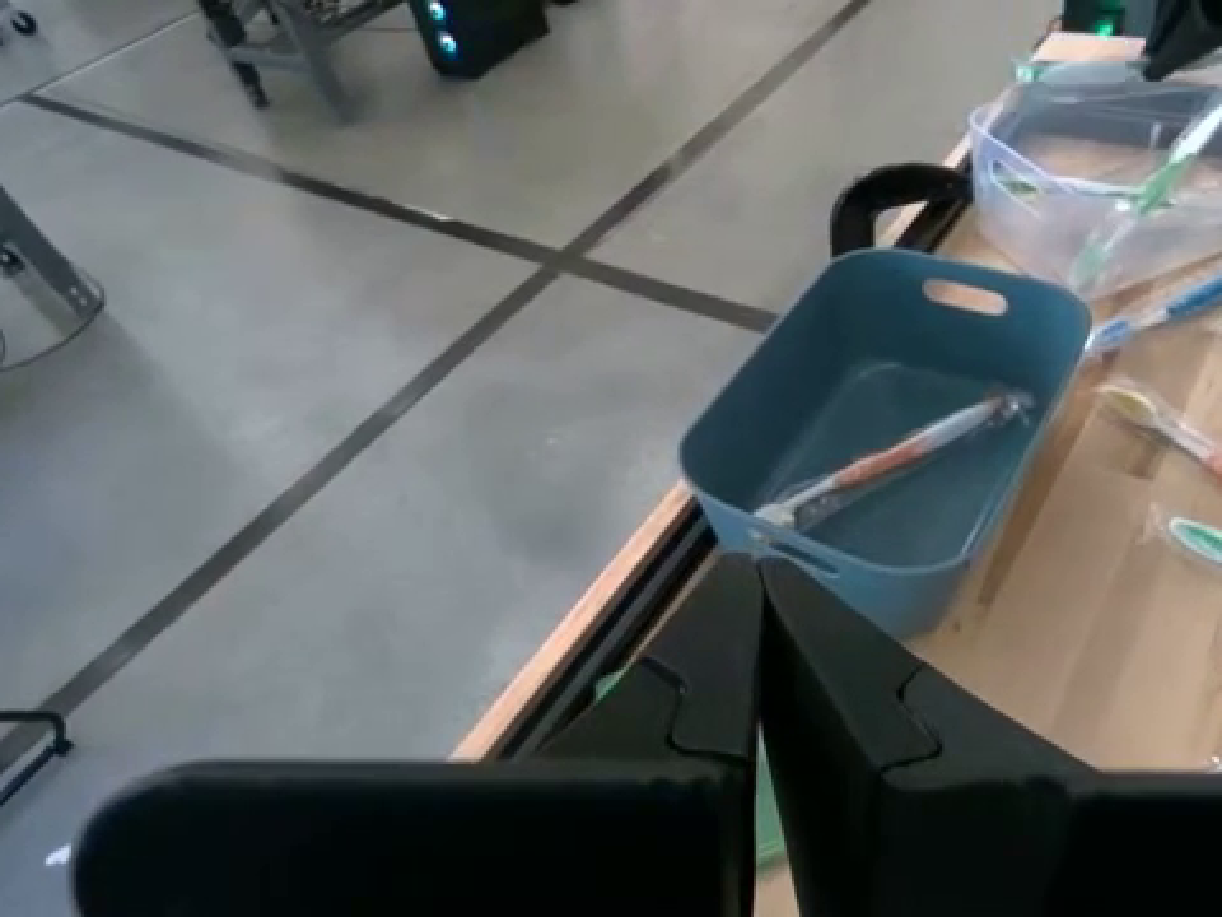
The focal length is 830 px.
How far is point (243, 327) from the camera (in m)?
2.251
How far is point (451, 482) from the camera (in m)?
1.718
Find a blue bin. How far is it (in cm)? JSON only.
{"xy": [877, 357], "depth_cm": 50.4}
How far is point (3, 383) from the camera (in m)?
2.270
